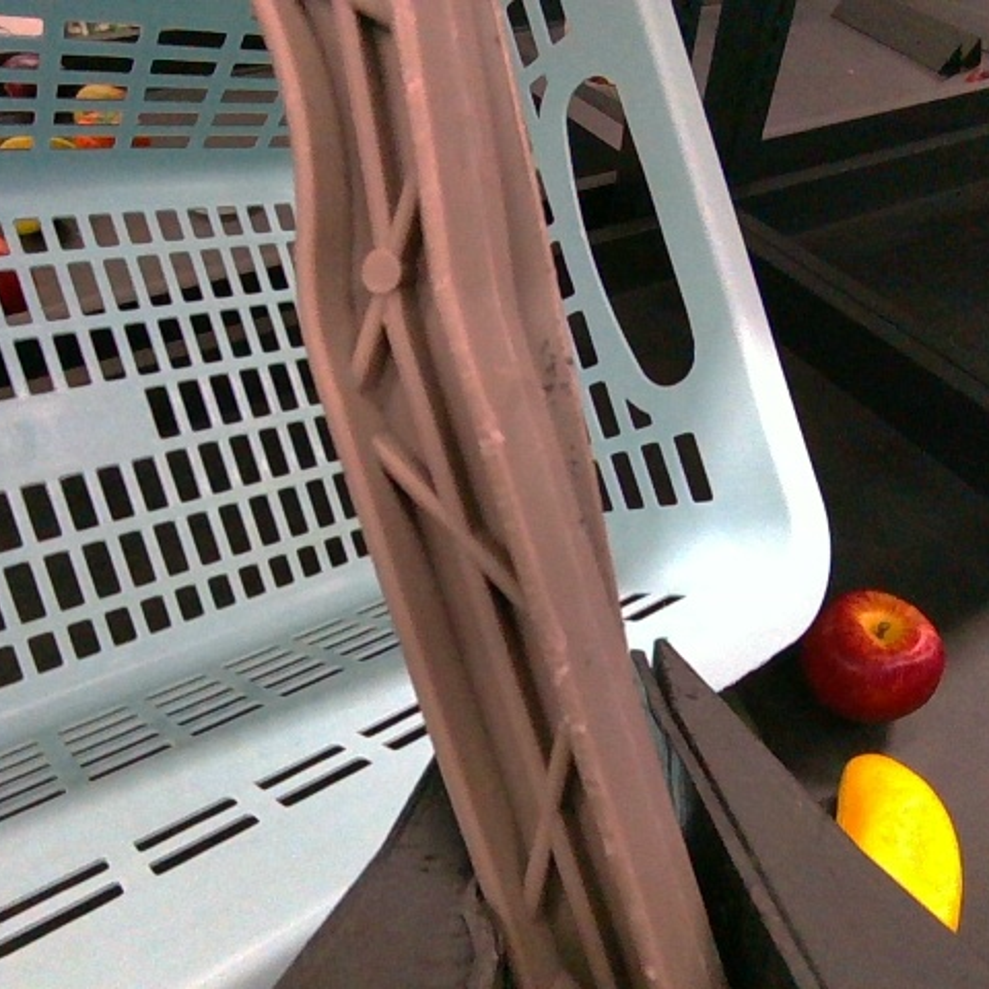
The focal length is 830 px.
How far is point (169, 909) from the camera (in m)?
0.168
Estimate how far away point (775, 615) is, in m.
0.263
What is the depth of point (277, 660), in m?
0.322
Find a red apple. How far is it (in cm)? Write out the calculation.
Position in the image: (872, 650)
Endpoints: (843, 715), (901, 599)
Size in pixels = √((901 - 843)² + (715 - 599)²) = 130 px
Physical size ≈ 7.9 cm
Depth = focal length · physical size / size in pixels = 830 · 7.9 / 130 = 50.4 cm
